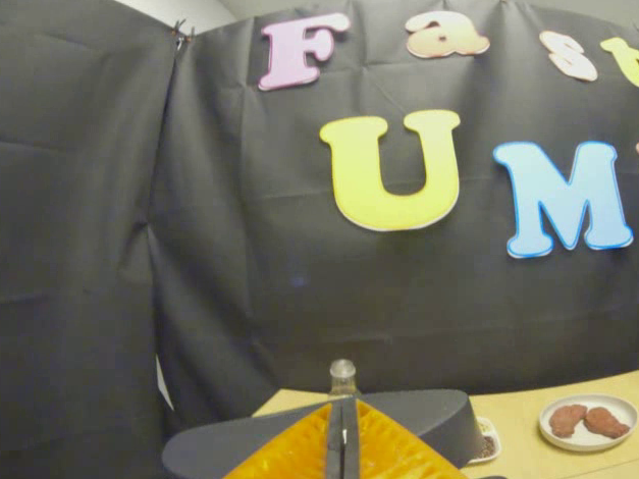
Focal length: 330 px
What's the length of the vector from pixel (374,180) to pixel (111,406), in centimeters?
96.5 cm
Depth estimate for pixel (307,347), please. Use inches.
28.6 in
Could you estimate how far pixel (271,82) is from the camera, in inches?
35.2 in
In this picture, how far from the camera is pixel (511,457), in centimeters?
31.7 cm
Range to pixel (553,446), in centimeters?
30.3 cm
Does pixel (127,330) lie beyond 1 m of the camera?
No
